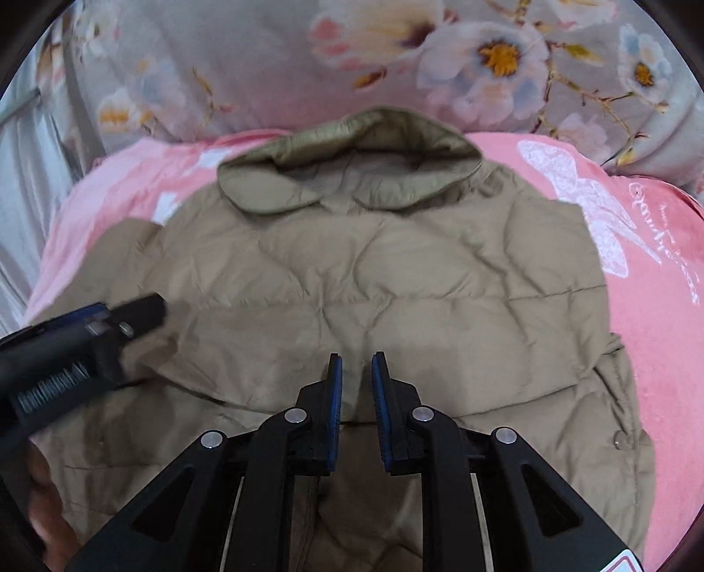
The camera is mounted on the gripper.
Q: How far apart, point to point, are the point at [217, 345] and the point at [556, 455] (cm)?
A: 20.3 centimeters
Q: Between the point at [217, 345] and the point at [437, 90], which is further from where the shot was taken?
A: the point at [437, 90]
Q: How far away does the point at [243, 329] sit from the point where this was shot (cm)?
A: 15.6 centimeters
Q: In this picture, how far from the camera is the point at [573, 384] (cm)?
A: 11.4 centimeters
